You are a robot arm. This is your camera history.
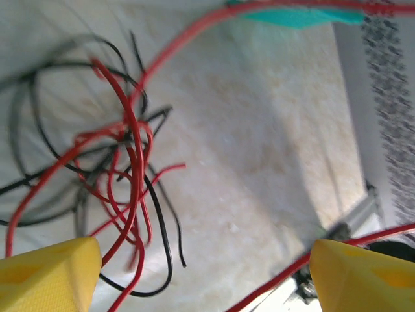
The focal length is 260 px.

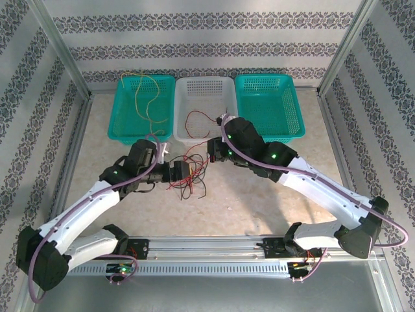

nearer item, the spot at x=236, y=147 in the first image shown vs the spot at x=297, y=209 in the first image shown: the spot at x=236, y=147 in the first image shown
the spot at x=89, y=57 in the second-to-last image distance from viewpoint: 9.4 in
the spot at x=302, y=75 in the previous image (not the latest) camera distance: 19.3 in
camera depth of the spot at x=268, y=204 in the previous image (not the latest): 15.1 in
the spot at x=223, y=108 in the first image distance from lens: 13.6 in
